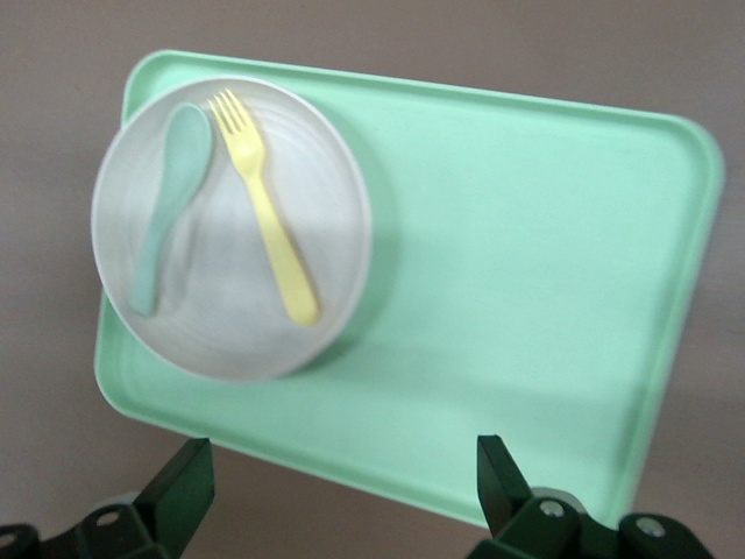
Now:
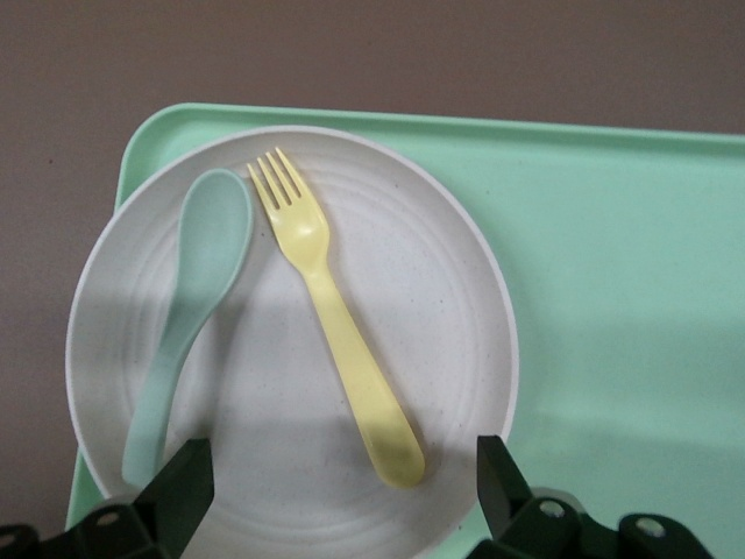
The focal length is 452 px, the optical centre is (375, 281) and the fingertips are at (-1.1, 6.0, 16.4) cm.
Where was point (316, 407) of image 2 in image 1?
[252, 271]
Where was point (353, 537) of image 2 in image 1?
[272, 353]
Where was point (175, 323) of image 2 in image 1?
[161, 208]
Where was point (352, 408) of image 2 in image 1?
[274, 274]
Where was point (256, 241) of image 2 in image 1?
[216, 155]
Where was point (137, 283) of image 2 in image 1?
[136, 181]
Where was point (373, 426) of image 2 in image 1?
[287, 287]
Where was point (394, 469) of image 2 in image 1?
[299, 315]
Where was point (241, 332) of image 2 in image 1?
[205, 217]
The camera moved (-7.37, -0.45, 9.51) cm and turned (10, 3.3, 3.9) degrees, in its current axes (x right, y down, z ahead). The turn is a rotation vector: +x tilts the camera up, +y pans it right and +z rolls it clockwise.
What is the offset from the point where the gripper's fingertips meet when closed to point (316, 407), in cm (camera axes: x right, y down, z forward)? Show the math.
Same point in image 1: (252, 271)
Lens distortion: small
Without the rotation = (252, 271) rotated by (-10, -3.3, -3.9) degrees = (224, 361)
Shift in x = 224 - 316 = -92 px
Pixels from centre = 224 - 375 = -151 px
Depth = (focal length * move right - pixels from centre * move ahead) / shift = (452 * (-7.37) - (-151) * 9.51) / (-92) = (-3331.24 - (-1436.01)) / (-92) = -1895.23 / (-92) = 20.6 cm
Right of the camera = (x - centre x) * depth / focal length = (316 - 375) * 20.6 / 452 = -2.7 cm
Down from the camera = (y - centre y) * depth / focal length = (407 - 281) * 20.6 / 452 = 5.7 cm
Offset = (right, down, depth) - fingertips = (-2.7, 5.7, 20.6) - (-1.1, 6.0, 16.4) = (-1.6, -0.3, 4.2) cm
Between the fingers? no
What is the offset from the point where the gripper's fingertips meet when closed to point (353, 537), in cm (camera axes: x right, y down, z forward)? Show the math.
Same point in image 1: (272, 353)
Lens distortion: small
Without the rotation = (272, 353) rotated by (-10, -3.3, -3.9) degrees = (247, 447)
Shift in x = 247 - 353 = -106 px
Pixels from centre = 247 - 375 = -128 px
Depth = (focal length * move right - pixels from centre * move ahead) / shift = (452 * (-7.37) - (-128) * 9.51) / (-106) = (-3331.24 - (-1217.28)) / (-106) = -2113.96 / (-106) = 19.9 cm
Right of the camera = (x - centre x) * depth / focal length = (353 - 375) * 19.9 / 452 = -1.0 cm
Down from the camera = (y - centre y) * depth / focal length = (537 - 281) * 19.9 / 452 = 11.3 cm
Offset = (right, down, depth) - fingertips = (-1.0, 11.3, 19.9) - (-1.1, 6.0, 16.4) = (0.1, 5.3, 3.5) cm
Between the fingers? no
